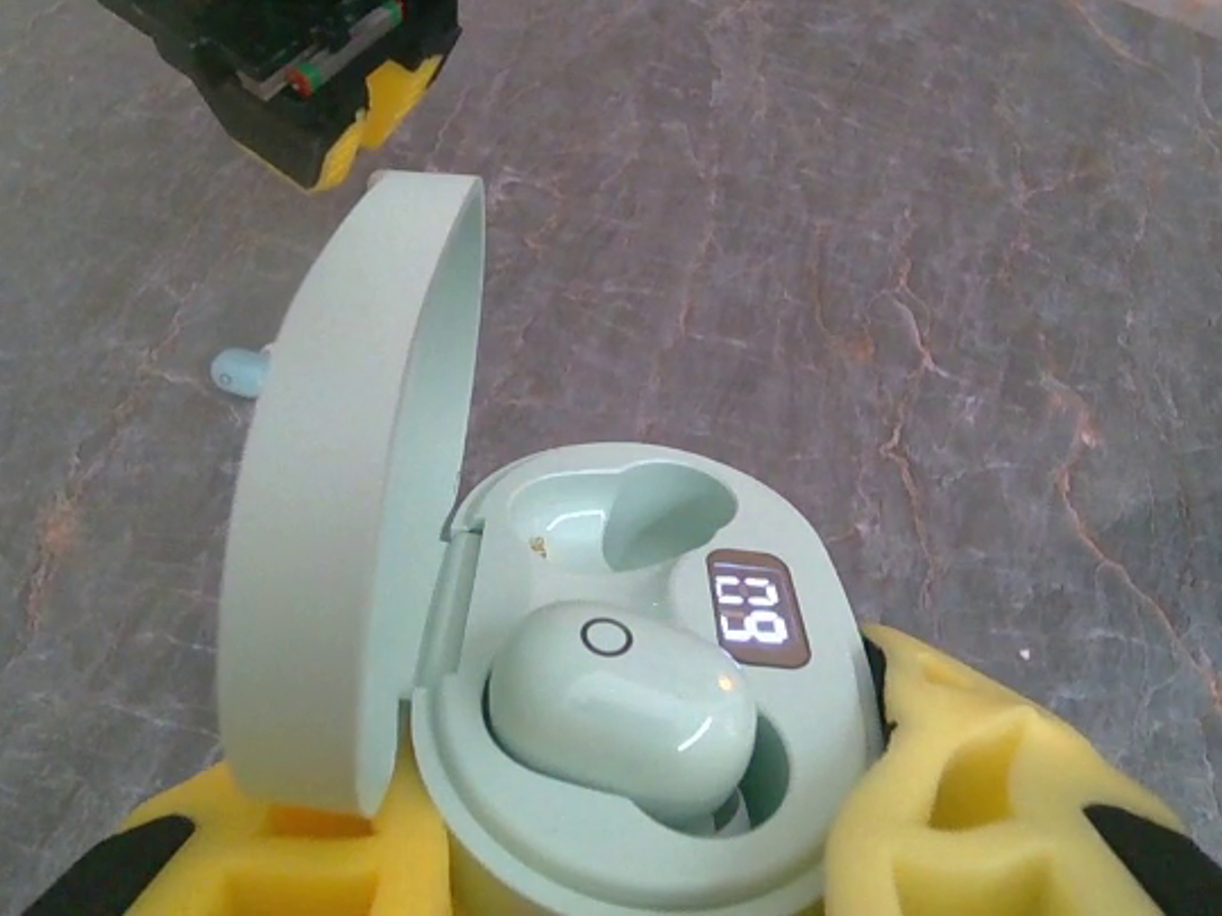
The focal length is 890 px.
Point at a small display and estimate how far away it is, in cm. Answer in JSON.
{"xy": [756, 604], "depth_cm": 8.3}
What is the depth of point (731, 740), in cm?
6.6
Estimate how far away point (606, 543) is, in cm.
10.1
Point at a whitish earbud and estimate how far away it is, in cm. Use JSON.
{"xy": [615, 701], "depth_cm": 6.6}
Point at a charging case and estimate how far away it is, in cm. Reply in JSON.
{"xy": [372, 599], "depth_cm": 5.5}
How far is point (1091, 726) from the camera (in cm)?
27.7
